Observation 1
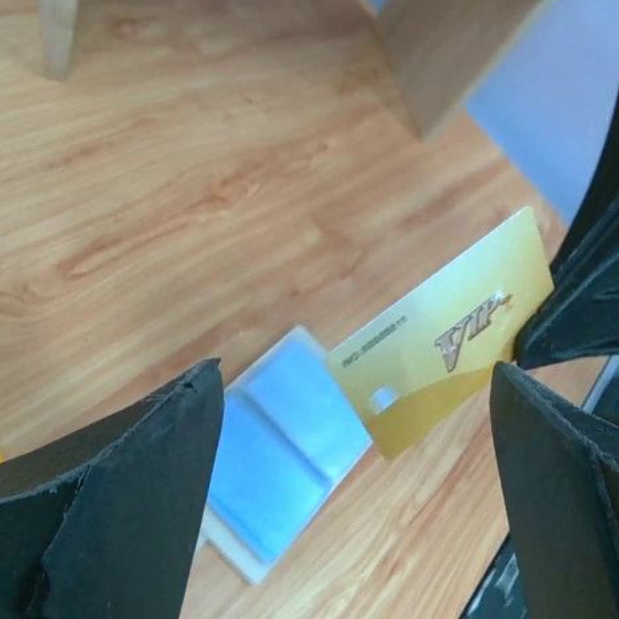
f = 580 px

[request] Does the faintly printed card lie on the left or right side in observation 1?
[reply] right
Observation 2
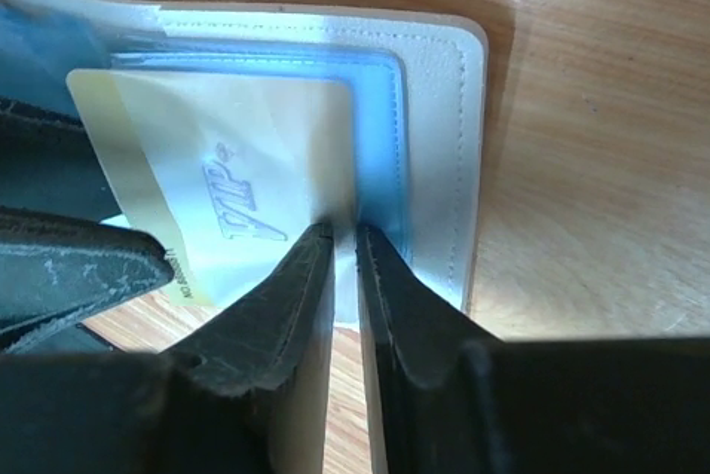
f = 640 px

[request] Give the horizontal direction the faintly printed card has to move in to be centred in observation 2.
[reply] right
